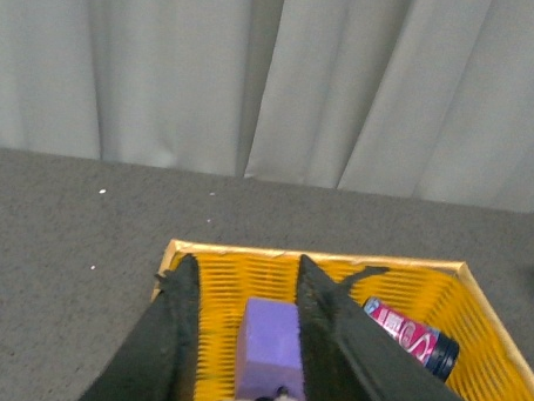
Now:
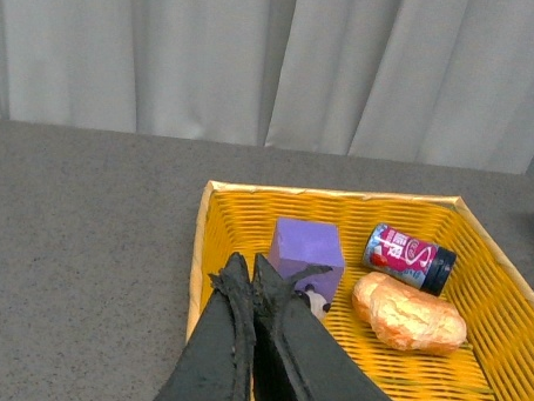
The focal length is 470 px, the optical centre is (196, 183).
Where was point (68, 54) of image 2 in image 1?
[18, 73]
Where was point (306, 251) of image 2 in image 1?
[280, 347]
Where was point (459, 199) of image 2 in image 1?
[463, 265]
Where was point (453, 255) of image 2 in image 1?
[456, 344]
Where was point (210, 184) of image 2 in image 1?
[173, 243]
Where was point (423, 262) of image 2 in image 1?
[420, 355]
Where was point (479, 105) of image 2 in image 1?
[488, 138]
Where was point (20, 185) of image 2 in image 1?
out of view
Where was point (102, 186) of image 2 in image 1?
[54, 231]
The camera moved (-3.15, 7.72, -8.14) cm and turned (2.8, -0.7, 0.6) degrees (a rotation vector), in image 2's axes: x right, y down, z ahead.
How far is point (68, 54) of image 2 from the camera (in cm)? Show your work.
In image 1: (18, 73)
Lens distortion: small
Corrected for the turn = (18, 73) rotated by (-2.8, 0.7, -0.6) degrees = (25, 99)
Shift in y = 99 - 54 = 45 px
Pixels from centre = 99 - 183 = -84 px
Depth = (focal length * move down - pixels from centre * move ahead) / shift = (470 * 7.72 - (-84) * (-8.14)) / 45 = (3628.4 - 683.76) / 45 = 2944.64 / 45 = 65.4 cm
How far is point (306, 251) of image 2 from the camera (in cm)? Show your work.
In image 1: (280, 347)
Lens distortion: small
Corrected for the turn = (280, 347) rotated by (-2.8, 0.7, -0.6) degrees = (289, 373)
Shift in y = 373 - 251 = 122 px
Pixels from centre = 373 - 183 = 190 px
Depth = (focal length * move down - pixels from centre * move ahead) / shift = (470 * 7.72 - 190 * (-8.14)) / 122 = (3628.4 - (-1546.6)) / 122 = 5175 / 122 = 42.4 cm
